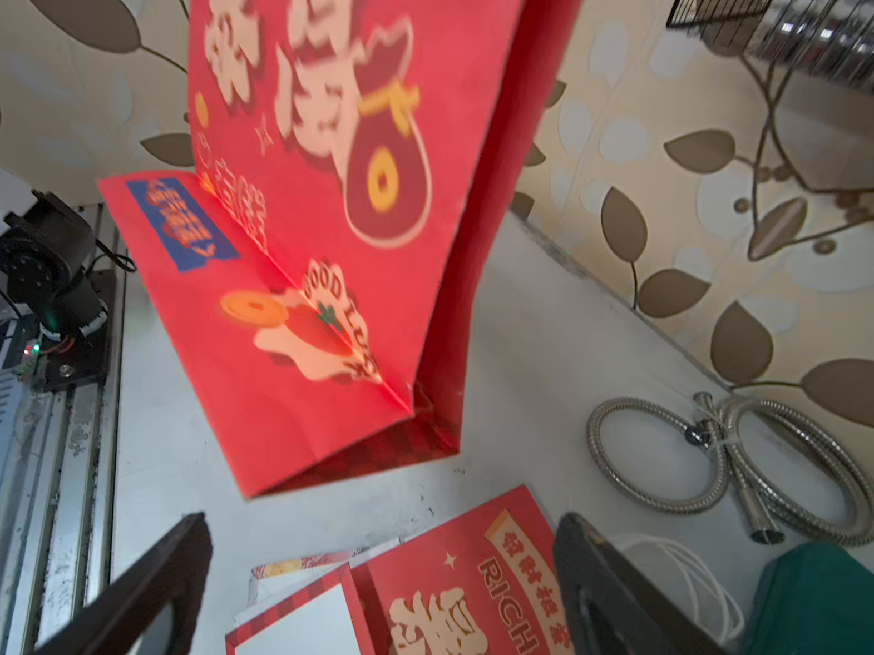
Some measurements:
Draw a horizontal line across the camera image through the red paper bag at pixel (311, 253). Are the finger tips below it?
yes
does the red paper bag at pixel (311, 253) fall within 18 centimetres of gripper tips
yes
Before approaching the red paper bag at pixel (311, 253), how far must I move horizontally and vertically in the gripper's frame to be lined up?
left by 2.7 centimetres, up by 4.8 centimetres
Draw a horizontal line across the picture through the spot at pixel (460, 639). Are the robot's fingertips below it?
no
